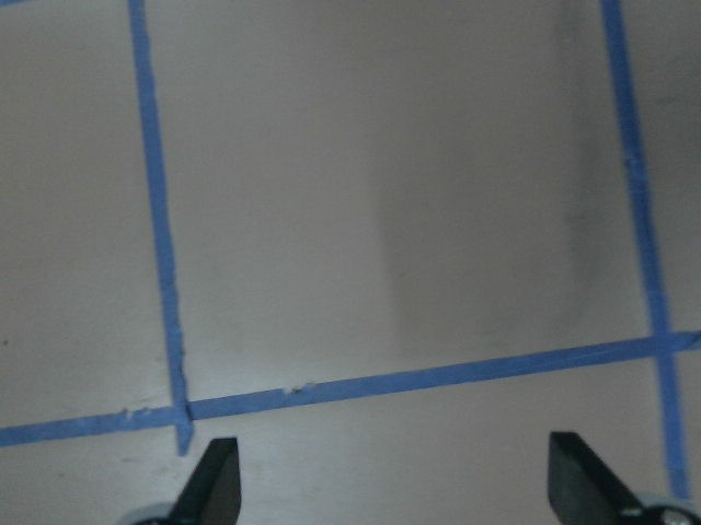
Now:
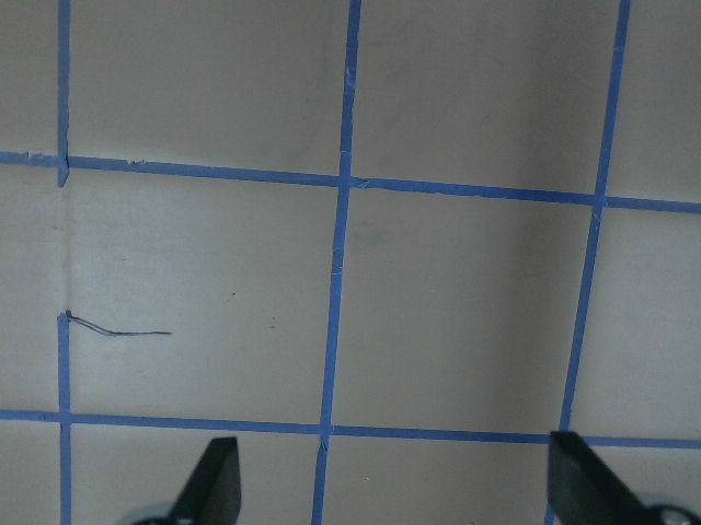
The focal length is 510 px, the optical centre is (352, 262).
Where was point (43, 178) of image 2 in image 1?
[153, 447]
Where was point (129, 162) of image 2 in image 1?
[289, 391]
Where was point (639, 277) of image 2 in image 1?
out of view
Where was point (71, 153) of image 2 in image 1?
[194, 397]
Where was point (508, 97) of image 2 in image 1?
out of view
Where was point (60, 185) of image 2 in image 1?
[182, 453]
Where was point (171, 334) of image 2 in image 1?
out of view
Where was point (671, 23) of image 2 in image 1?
out of view
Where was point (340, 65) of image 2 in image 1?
[607, 152]
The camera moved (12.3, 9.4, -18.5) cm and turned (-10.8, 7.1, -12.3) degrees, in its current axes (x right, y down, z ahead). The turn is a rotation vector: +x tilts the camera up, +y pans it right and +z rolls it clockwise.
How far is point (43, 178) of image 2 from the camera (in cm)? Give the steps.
In image 1: (153, 447)
Lens distortion: small
Without the rotation = (153, 447) rotated by (10.8, -7.1, 12.3) degrees = (61, 299)
Shift in y = 299 - 178 = 121 px
Pixels from centre = 299 - 262 = 37 px
Depth = (focal length * move down - pixels from centre * move ahead) / shift = (510 * 9.4 - 37 * (-18.5)) / 121 = (4794 - (-684.5)) / 121 = 5478.5 / 121 = 45.3 cm
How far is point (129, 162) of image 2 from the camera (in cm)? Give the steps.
In image 1: (289, 391)
Lens distortion: small
Without the rotation = (289, 391) rotated by (10.8, -7.1, 12.3) degrees = (210, 272)
Shift in y = 272 - 162 = 110 px
Pixels from centre = 272 - 262 = 10 px
Depth = (focal length * move down - pixels from centre * move ahead) / shift = (510 * 9.4 - 10 * (-18.5)) / 110 = (4794 - (-185)) / 110 = 4979 / 110 = 45.3 cm
